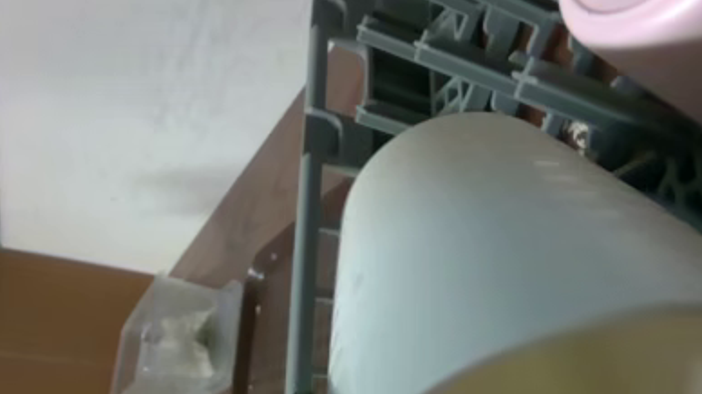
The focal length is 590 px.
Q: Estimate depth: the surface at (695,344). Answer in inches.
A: 4.8 in
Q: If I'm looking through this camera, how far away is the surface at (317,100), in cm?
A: 34.8 cm
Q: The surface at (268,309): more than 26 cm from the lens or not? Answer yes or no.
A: yes
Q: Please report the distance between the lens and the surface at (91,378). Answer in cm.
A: 116.9 cm
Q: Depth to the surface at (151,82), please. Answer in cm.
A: 70.5 cm
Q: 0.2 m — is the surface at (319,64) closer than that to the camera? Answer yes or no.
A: no
